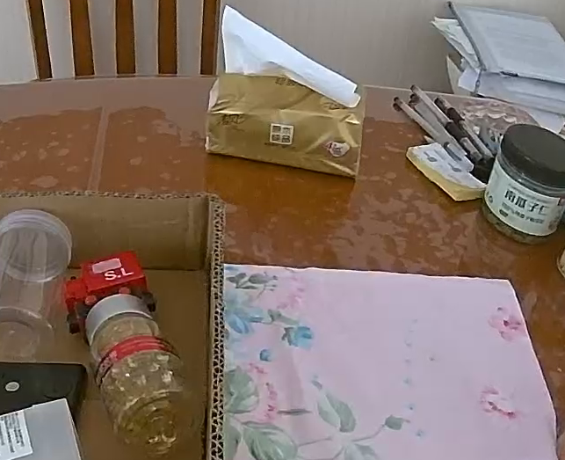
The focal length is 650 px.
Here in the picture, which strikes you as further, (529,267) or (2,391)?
(529,267)

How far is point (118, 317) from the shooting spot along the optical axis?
342mm

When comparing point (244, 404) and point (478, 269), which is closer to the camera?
point (244, 404)

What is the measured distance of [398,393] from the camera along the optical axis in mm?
394

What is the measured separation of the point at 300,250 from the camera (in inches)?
19.31

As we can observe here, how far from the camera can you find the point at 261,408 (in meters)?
0.37

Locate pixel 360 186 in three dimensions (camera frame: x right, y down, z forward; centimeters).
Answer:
(6.8, -3.8, 56.6)

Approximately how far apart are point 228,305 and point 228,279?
0.03m

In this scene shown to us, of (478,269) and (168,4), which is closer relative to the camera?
(478,269)

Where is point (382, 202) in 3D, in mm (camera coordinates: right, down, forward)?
(85, -25, 552)

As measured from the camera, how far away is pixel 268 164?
0.57 metres

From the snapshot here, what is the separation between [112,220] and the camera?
1.347 feet

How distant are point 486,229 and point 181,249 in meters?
0.27

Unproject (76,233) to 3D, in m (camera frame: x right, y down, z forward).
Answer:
(-0.133, 0.000, 0.413)

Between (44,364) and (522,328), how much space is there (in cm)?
33.0

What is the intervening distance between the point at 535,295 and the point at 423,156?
174 millimetres

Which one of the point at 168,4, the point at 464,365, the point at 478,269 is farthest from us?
the point at 168,4

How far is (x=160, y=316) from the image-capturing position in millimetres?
407

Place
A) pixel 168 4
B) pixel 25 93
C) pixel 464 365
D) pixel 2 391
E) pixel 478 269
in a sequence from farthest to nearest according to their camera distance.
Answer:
pixel 168 4 > pixel 25 93 > pixel 478 269 > pixel 464 365 > pixel 2 391

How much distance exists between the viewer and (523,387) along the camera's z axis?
41.1cm

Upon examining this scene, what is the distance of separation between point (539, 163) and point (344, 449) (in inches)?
11.20

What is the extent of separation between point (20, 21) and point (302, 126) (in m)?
0.94

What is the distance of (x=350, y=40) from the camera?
137.7cm
